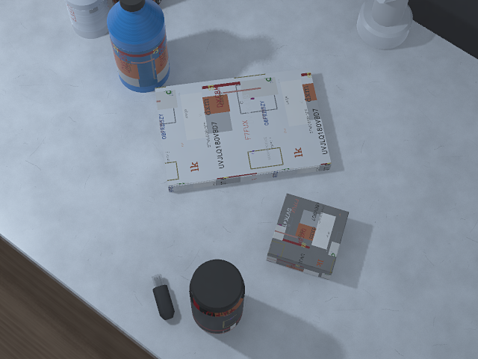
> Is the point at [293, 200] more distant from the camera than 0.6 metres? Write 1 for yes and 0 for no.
1
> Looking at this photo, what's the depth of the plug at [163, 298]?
0.924 metres
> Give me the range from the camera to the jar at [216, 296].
0.827 metres
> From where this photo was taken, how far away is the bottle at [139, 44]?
0.943 metres
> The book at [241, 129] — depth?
1.011 metres
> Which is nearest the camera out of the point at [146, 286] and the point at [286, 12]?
the point at [146, 286]
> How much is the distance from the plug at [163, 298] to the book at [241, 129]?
0.239 metres
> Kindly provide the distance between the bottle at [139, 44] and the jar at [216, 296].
0.321 metres
